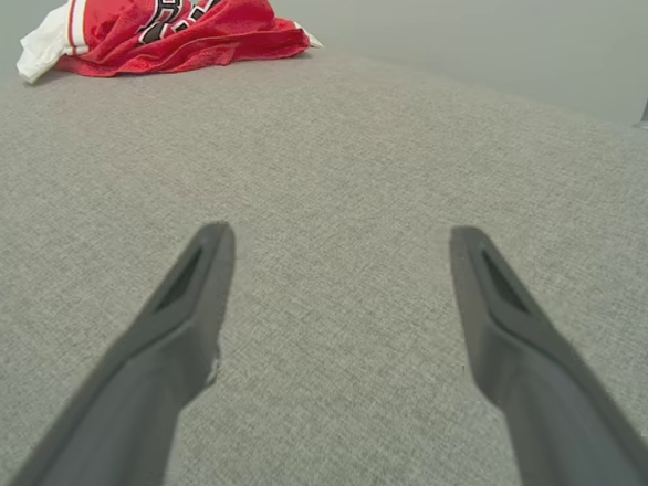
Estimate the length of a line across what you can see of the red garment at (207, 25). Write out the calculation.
Physical size ~ 20.6 cm
Edges: (69, 29), (294, 24)
Apparent size = sqrt((294 - 69)**2 + (29 - 24)**2) = 225 px
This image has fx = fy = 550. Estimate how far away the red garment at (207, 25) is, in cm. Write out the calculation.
Depth = focal length * physical size / apparent size = 550 * 20.6 / 225 = 50.4 cm
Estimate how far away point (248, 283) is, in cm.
25.4
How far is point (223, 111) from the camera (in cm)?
40.0
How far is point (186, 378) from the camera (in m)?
0.08
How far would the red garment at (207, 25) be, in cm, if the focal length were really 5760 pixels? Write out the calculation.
Depth = focal length * physical size / apparent size = 5760 * 20.6 / 225 = 527.4 cm
